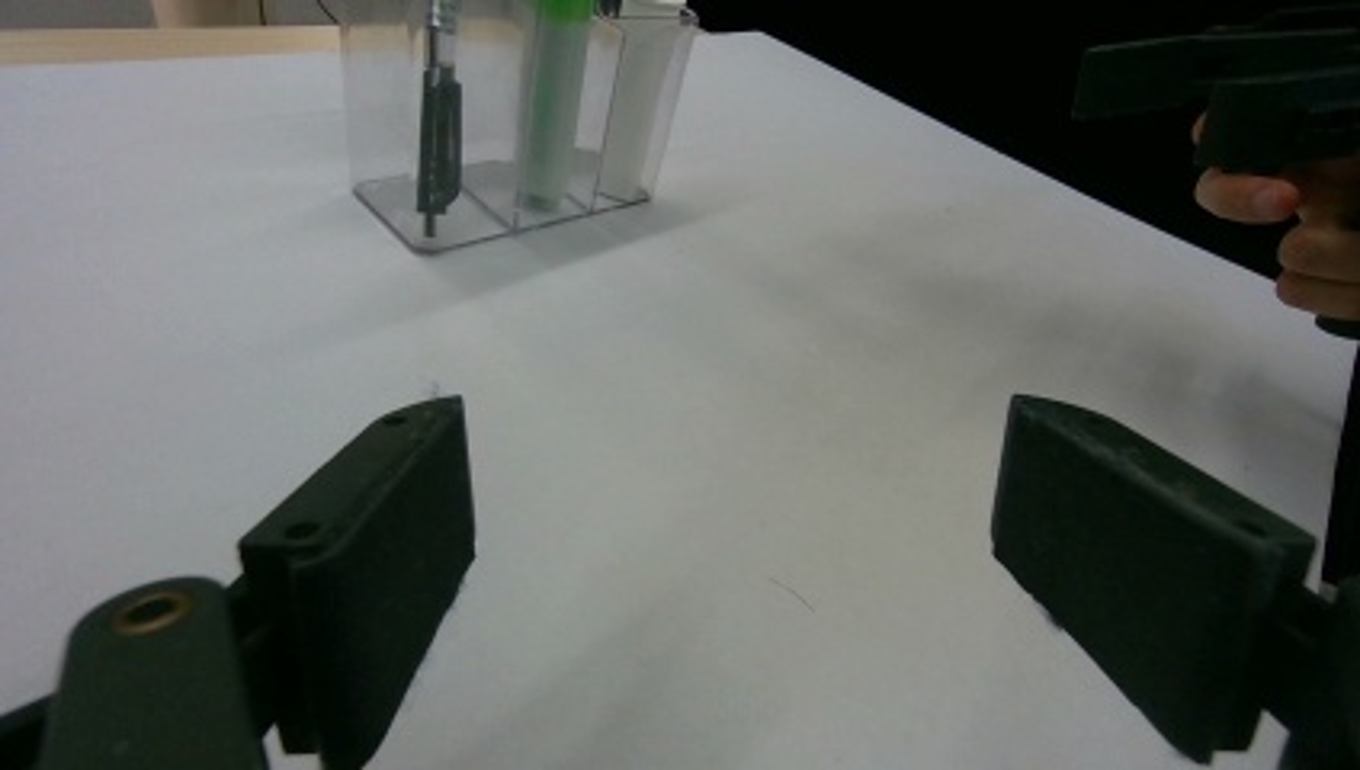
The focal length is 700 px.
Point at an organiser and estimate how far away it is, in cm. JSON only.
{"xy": [511, 94], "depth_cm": 24.5}
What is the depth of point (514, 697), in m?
0.15
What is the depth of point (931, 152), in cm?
50.9
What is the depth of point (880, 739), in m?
0.17
